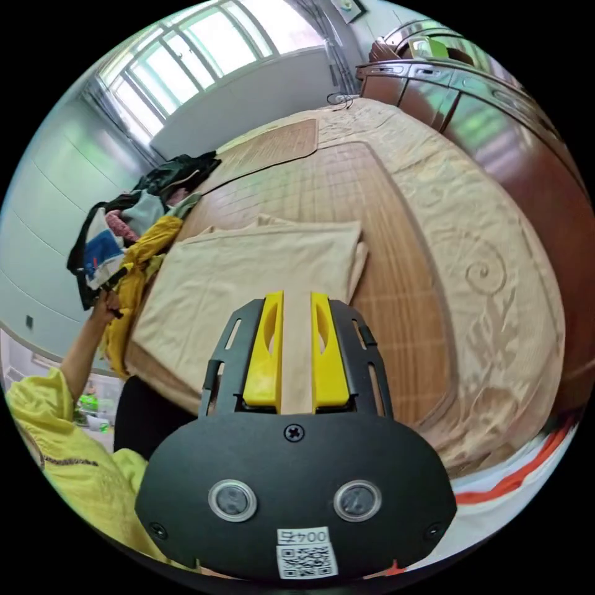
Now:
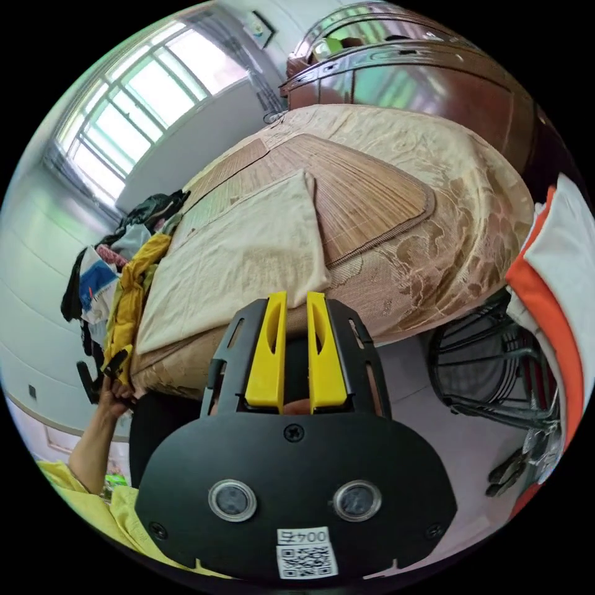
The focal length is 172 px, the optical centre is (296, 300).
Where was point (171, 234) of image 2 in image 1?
[183, 218]
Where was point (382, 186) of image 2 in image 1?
[411, 348]
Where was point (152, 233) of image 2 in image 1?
[165, 211]
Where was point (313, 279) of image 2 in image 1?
hidden
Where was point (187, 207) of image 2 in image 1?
[209, 186]
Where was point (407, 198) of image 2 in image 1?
[420, 392]
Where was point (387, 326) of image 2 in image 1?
hidden
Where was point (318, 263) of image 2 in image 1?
hidden
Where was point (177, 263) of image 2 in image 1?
[176, 277]
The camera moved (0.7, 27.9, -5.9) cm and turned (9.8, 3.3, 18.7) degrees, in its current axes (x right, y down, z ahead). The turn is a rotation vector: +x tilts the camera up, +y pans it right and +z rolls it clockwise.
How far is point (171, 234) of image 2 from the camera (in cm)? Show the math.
In image 1: (183, 218)
Lens distortion: too large to triangulate
Depth: about 76.6 cm
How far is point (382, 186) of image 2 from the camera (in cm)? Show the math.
In image 1: (411, 348)
Lens distortion: too large to triangulate
Depth: about 27.6 cm
